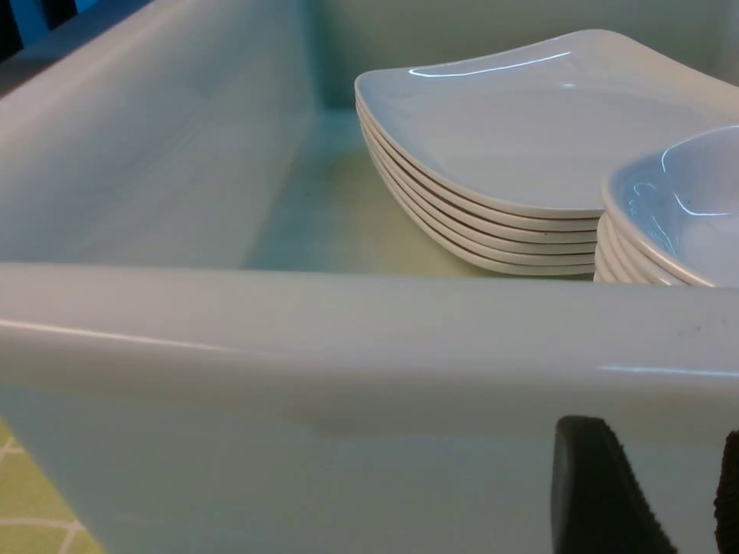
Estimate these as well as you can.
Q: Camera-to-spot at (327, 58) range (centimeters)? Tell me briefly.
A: Looks like 58.8 centimetres.
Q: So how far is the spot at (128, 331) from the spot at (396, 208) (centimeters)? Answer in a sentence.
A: I get 33.7 centimetres.
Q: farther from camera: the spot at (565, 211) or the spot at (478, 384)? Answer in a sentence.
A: The spot at (565, 211) is farther.
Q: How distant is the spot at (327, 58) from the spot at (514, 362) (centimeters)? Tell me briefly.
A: 51.1 centimetres
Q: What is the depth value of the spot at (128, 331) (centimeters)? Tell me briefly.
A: Looks like 12.9 centimetres.
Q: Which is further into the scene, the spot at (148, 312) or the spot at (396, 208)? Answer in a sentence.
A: The spot at (396, 208), it's more distant.
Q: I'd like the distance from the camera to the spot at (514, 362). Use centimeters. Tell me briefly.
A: Roughly 12.1 centimetres.
